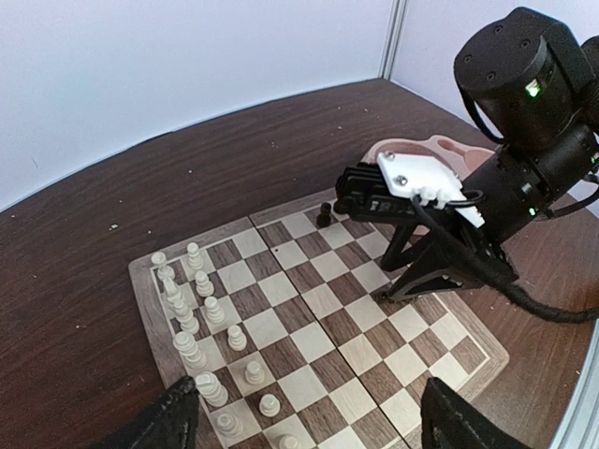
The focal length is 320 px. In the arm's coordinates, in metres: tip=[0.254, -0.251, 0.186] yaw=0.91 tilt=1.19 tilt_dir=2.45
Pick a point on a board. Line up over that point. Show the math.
Board: pixel (348, 360)
Going straight down, the gripper lands at: (293, 442)
Offset right in the picture ≈ 0.044 m
Offset up in the picture ≈ 0.070 m
Picture right, in the arm's axes = (cos(yaw), sin(yaw)) = (cos(0.91), sin(0.91)) = (0.614, 0.790)
Picture up, in the arm's axes = (-sin(yaw), cos(yaw)) = (-0.790, 0.614)
Move = offset right × picture right + offset up × picture up = 0.044 × (0.614, 0.790) + 0.070 × (-0.790, 0.614) = (-0.028, 0.078) m
Target = tip + move = (0.254, -0.251) + (-0.028, 0.078) = (0.226, -0.173) m
Length of the move = √((-0.028)² + 0.078²) = 0.083 m
Lined up already (within 0.02 m)? 0.083 ≥ 0.02, so no
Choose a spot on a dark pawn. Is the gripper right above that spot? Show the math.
Dark pawn: pixel (323, 220)
Going straight down, the gripper lands at: (293, 442)
Offset right in the picture ≈ 0.024 m
Offset up in the picture ≈ 0.224 m
Picture right, in the arm's axes = (cos(yaw), sin(yaw)) = (cos(0.91), sin(0.91)) = (0.614, 0.790)
Picture up, in the arm's axes = (-sin(yaw), cos(yaw)) = (-0.790, 0.614)
Move = offset right × picture right + offset up × picture up = 0.024 × (0.614, 0.790) + 0.224 × (-0.790, 0.614) = (-0.162, 0.156) m
Target = tip + move = (0.254, -0.251) + (-0.162, 0.156) = (0.092, -0.095) m
Length of the move = √((-0.162)² + 0.156²) = 0.225 m
Lined up (within 0.02 m)? 0.225 ≥ 0.02, so no
